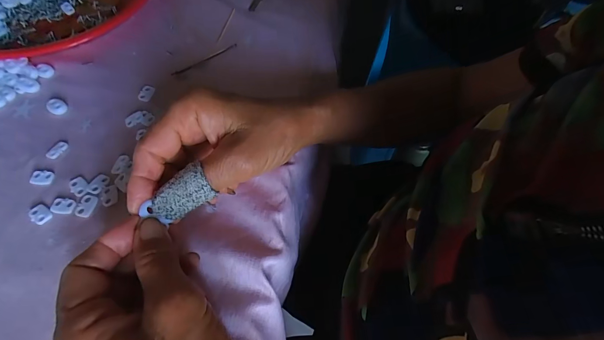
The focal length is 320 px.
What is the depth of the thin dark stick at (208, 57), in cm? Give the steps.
Edges: (171, 75), (236, 45)
Physical span ~ 7.9 cm
Apparent span = sqrt((236 - 171)**2 + (75 - 45)**2) = 72 px
Distance = focal length * physical span / apparent span = 320 * 7.9 / 72 = 35.1 cm
